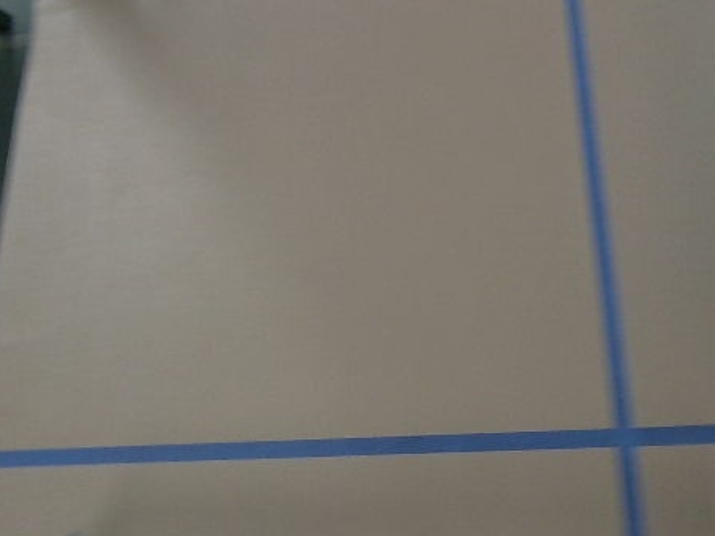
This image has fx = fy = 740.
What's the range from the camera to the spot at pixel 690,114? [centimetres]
46.3 centimetres
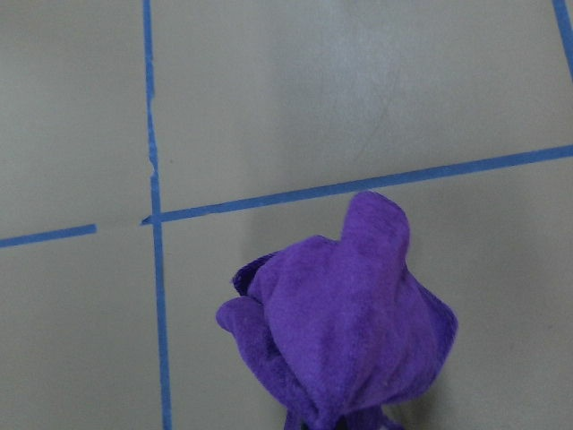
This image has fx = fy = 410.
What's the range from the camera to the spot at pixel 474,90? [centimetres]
37.1 centimetres
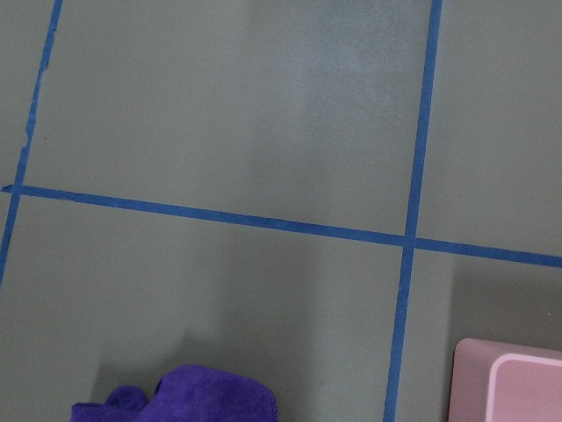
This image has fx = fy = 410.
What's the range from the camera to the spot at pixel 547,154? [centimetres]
37.4 centimetres
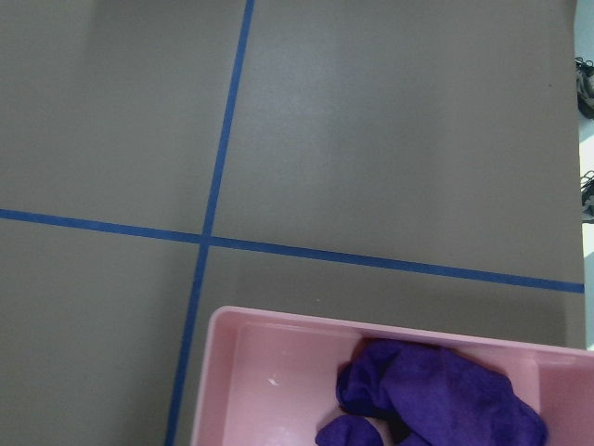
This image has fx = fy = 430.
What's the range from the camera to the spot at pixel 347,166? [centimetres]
48.2 centimetres
